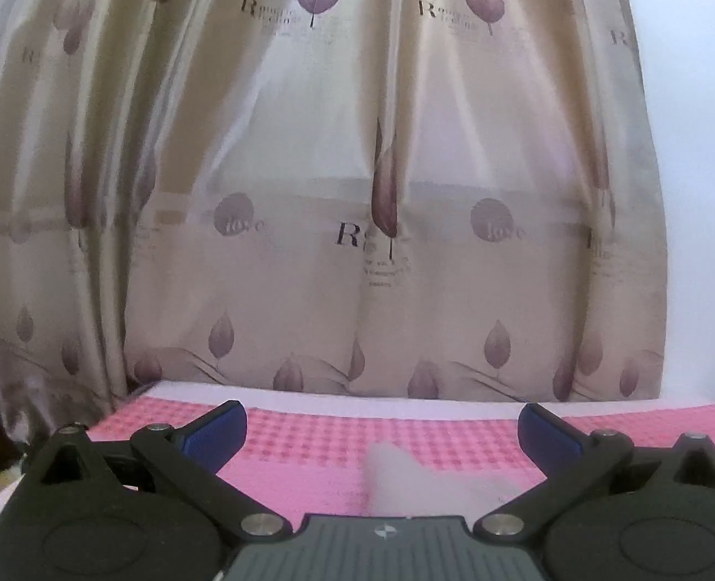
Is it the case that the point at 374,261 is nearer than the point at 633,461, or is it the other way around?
the point at 633,461

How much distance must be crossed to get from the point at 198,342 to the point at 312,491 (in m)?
0.401

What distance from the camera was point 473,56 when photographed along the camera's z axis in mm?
650

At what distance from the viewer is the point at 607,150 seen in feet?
1.983

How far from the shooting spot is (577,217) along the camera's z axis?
2.219ft

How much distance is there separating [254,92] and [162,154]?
7.74 inches

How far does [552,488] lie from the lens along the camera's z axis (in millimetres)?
67

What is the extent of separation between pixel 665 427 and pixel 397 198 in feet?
2.091

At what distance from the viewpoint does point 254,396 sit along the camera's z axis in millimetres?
699

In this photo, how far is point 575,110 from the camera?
621 millimetres

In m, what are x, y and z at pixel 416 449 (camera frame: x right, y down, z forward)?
(0.080, 0.222, 0.543)

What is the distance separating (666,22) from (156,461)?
45.92 inches

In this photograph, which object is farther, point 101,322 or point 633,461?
point 101,322

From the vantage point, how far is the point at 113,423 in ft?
1.727

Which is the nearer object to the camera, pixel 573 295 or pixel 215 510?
pixel 215 510

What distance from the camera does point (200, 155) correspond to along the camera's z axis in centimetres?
66.0

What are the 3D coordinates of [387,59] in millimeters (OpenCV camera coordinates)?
(43, -374, 593)

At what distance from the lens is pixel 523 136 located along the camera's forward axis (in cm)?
66.1

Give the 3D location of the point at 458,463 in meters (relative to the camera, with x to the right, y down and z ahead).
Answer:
(0.132, 0.230, 0.505)

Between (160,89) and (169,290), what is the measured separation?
0.365 m

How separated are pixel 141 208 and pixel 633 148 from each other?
0.915 meters
